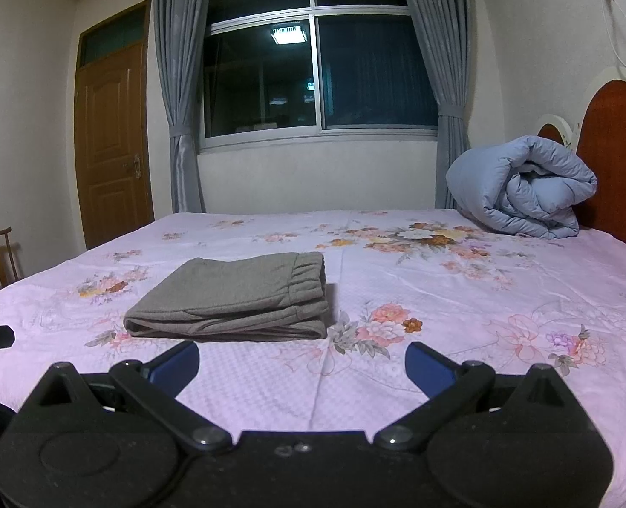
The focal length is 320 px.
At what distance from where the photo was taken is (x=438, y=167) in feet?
6.005

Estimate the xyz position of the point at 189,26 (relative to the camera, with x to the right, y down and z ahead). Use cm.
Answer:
(-81.4, -156.1, 161.5)

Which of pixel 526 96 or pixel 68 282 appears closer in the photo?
pixel 68 282

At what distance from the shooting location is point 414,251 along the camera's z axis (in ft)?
2.485

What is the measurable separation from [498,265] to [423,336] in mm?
383

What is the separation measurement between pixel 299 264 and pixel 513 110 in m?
1.889

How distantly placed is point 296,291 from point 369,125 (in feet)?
5.732

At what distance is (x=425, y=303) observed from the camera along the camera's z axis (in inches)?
19.14

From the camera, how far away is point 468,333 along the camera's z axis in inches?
15.23

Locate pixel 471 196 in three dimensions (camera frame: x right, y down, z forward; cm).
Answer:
(55.4, -20.6, 99.6)

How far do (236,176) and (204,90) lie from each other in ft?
2.327

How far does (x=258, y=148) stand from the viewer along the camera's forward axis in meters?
1.952

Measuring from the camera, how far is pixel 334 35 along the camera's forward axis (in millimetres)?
1758

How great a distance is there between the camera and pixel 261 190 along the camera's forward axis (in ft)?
6.563

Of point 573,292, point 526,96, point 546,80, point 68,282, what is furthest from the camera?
point 526,96

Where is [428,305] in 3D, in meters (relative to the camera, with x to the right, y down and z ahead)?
(0.183, 0.081, 0.476)

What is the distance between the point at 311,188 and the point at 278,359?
66.40 inches

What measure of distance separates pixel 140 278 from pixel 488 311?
2.445 ft

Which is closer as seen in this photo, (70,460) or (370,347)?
(70,460)

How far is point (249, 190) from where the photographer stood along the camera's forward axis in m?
2.007

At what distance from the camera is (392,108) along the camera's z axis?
1853 mm

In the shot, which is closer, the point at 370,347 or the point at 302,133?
the point at 370,347

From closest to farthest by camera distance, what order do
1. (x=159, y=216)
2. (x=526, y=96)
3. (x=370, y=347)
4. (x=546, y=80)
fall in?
(x=370, y=347), (x=546, y=80), (x=526, y=96), (x=159, y=216)
